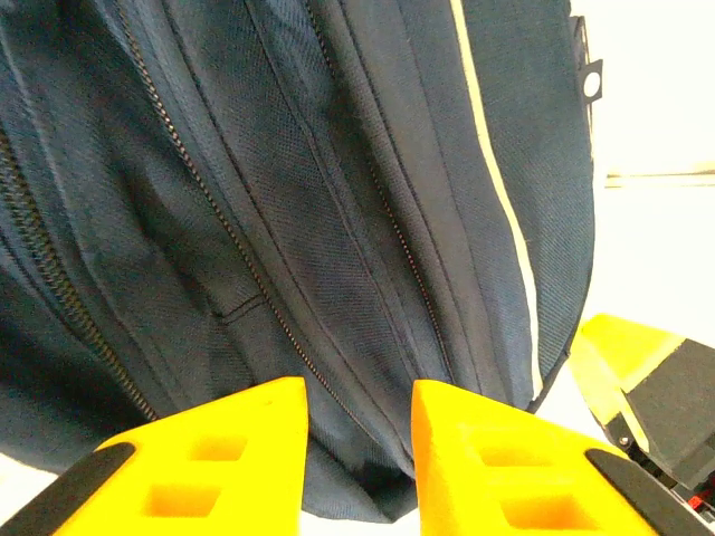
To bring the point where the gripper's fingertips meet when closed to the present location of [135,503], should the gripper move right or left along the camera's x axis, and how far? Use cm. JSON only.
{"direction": "left", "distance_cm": 2.9}

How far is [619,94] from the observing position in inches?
22.52

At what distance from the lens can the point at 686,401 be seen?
0.185 metres

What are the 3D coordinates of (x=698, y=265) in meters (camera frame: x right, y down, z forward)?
(0.507, -0.001, 0.640)

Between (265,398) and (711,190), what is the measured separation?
0.819 meters

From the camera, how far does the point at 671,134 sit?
2.010ft

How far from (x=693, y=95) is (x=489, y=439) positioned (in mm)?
647

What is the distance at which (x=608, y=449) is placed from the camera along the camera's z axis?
0.211 feet

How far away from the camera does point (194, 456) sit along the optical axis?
0.234 ft

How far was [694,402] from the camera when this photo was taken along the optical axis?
0.606 feet

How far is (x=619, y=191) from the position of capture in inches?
29.34

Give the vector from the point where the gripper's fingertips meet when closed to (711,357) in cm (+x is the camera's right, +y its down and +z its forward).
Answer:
(15.2, 1.0, 9.2)

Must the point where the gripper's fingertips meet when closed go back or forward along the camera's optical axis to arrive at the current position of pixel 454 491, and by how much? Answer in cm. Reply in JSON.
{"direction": "back", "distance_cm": 3.4}

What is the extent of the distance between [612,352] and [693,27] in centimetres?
43.8

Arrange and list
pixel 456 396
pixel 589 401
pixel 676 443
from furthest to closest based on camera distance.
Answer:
pixel 589 401, pixel 676 443, pixel 456 396

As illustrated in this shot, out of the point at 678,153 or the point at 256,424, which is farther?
the point at 678,153

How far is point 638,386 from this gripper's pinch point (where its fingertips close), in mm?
157

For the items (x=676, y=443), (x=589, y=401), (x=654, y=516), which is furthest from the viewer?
(x=589, y=401)

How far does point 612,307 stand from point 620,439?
516 millimetres

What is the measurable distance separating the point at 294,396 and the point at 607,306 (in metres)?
0.741

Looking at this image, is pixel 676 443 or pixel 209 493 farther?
pixel 676 443

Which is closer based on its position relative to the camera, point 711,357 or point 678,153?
point 711,357

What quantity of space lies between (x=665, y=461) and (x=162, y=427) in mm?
205

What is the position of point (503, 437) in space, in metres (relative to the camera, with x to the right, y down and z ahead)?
(0.024, 0.028, 0.071)

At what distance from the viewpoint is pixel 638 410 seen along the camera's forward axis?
0.617 feet

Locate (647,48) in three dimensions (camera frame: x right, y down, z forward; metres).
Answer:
(0.329, -0.246, 0.489)

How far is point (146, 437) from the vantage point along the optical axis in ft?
0.219
